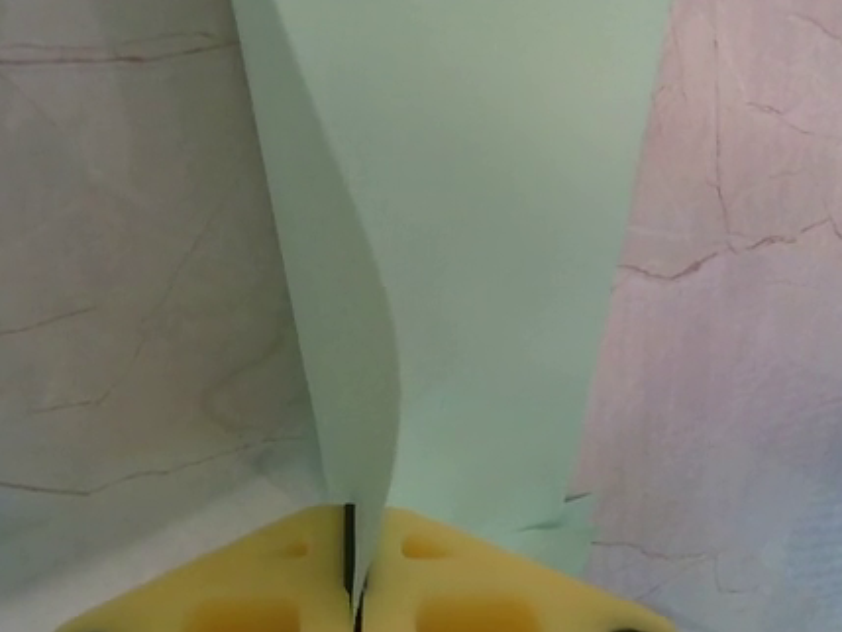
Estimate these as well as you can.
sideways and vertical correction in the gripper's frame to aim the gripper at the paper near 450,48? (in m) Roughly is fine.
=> 0.01 m right, 0.05 m up
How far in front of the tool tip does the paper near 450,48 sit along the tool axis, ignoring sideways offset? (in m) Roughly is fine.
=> approx. 0.03 m
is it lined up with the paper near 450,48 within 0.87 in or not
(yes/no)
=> no
